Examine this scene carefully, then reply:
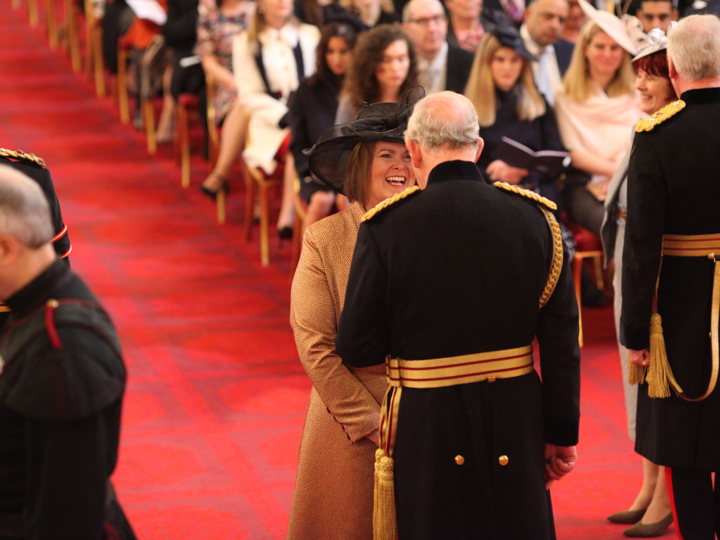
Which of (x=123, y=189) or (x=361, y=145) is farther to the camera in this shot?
(x=123, y=189)

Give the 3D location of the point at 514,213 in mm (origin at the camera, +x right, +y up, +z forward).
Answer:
(337, 123, 4470)

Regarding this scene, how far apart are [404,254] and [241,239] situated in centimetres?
899

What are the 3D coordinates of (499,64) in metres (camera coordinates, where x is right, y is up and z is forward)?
(0.69, 1.00, 10.01)

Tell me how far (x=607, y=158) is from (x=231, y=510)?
380 cm

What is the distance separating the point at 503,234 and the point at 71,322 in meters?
1.17

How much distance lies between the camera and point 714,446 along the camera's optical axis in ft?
19.8

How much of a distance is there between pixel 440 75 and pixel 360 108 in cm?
246

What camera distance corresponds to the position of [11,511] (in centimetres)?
379

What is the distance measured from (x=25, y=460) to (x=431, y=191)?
117cm

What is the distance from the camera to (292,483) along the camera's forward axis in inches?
302

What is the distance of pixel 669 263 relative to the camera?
6038mm

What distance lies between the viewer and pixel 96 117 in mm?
18134

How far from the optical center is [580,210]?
10.4 m

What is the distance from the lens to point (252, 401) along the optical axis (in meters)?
9.11

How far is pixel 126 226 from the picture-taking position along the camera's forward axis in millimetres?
13605

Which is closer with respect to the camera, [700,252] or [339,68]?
[700,252]

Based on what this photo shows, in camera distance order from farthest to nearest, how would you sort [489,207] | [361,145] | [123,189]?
1. [123,189]
2. [361,145]
3. [489,207]

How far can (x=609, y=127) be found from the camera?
10.3 m

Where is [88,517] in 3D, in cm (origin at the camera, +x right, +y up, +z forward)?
(-48, -44, 360)

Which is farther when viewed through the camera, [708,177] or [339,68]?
[339,68]

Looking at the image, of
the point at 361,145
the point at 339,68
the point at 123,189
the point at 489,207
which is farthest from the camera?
the point at 123,189

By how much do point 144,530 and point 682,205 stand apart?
2.28 m
